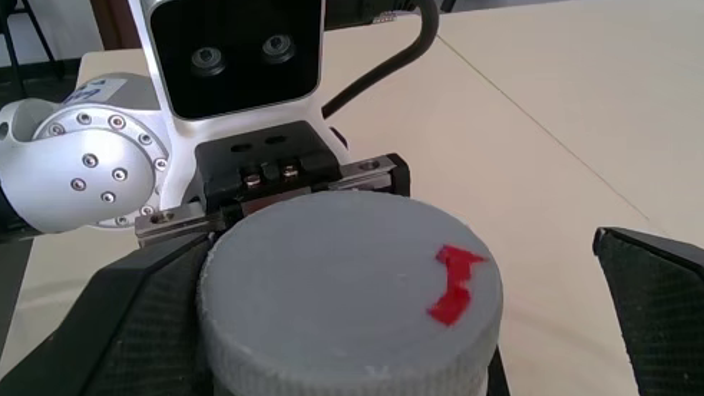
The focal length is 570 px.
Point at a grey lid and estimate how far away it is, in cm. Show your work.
Location: (346, 307)
Opposite edges: (200, 309), (501, 309)
Apparent size = 501 − 200 = 301 px
Real size ≈ 4.3 cm
Distance = focal length × real size / apparent size = 570 × 4.3 / 301 = 8.1 cm
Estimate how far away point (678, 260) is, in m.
0.078
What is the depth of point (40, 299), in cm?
32.3
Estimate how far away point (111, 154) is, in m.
0.220
